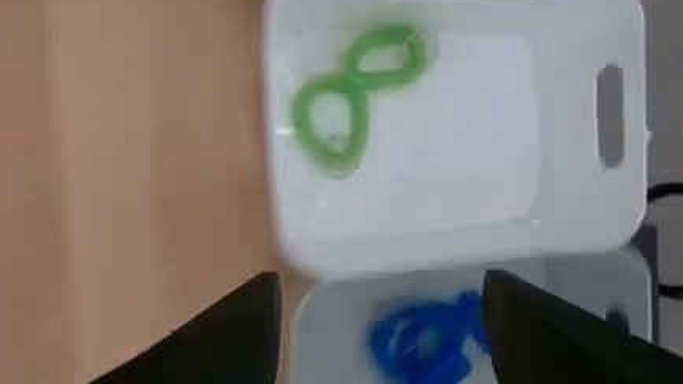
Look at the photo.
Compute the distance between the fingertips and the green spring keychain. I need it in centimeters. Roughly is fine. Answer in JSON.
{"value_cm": 20}
